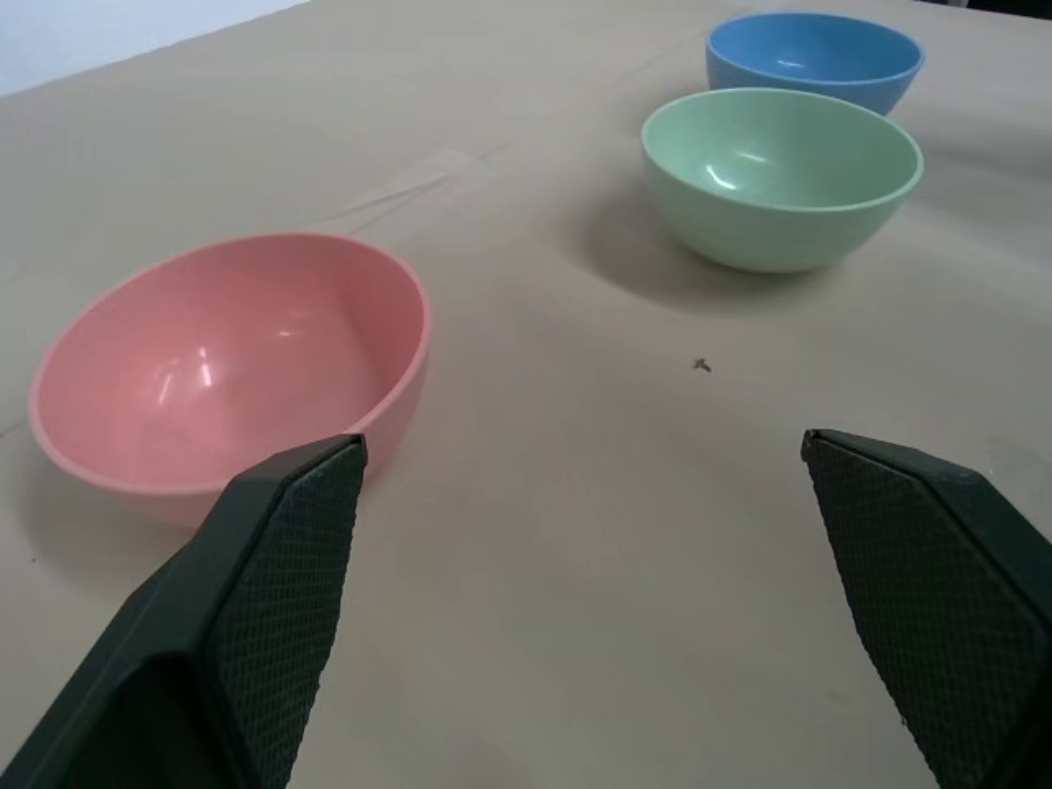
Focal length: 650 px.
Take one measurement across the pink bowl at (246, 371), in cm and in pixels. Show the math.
Physical span ≈ 13.2 cm
Edge pixels: (37, 437), (429, 315)
Apparent span = √((429 − 37)² + (437 − 315)²) = 411 px
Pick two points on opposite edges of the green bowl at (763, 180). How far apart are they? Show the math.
Physical span ≈ 11.8 cm
Edge pixels: (646, 180), (916, 180)
Apparent span = 916 − 646 = 270 px
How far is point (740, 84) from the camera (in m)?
0.384
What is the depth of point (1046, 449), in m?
0.246
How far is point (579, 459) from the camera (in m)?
0.248
